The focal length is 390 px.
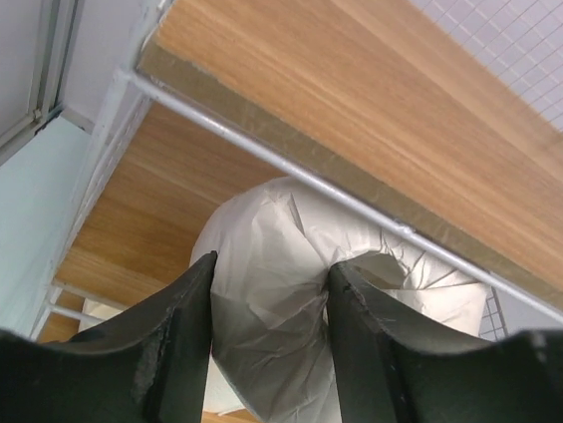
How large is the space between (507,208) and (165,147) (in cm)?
23.1

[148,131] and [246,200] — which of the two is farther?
[148,131]

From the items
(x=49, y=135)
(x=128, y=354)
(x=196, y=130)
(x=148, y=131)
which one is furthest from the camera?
(x=49, y=135)

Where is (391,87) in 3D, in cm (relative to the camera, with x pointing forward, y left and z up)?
(15.5, -4.3, 4.9)

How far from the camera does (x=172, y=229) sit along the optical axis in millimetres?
261

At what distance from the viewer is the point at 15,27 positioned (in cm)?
40.2

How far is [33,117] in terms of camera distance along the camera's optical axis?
53.8cm

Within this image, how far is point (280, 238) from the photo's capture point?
0.129 m

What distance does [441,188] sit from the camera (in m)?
0.133

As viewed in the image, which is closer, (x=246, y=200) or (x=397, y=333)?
(x=397, y=333)

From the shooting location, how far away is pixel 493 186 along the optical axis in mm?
166

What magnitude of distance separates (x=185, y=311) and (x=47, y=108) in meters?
0.571

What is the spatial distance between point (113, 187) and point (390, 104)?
0.187 meters

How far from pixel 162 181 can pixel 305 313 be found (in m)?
0.183

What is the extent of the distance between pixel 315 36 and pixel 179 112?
66 mm

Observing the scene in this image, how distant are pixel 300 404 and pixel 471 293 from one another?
7.6 cm

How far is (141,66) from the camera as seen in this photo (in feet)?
0.293

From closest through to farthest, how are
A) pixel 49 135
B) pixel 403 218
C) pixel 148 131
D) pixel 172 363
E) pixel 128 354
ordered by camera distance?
pixel 128 354
pixel 172 363
pixel 403 218
pixel 148 131
pixel 49 135

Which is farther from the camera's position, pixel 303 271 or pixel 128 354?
pixel 303 271

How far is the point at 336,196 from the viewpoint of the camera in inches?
4.54

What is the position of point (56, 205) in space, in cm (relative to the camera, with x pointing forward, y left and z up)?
(47.3, 27.8, 0.8)

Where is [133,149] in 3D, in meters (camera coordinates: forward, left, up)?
(0.278, 0.107, 0.045)

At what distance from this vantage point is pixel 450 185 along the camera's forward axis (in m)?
0.139
